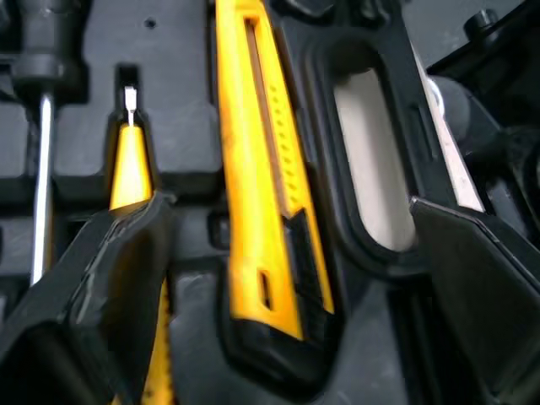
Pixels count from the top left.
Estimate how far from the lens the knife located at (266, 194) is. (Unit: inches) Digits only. 4.4
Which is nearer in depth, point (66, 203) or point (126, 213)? point (126, 213)
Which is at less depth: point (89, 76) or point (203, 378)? point (203, 378)
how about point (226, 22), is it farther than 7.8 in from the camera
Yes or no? no
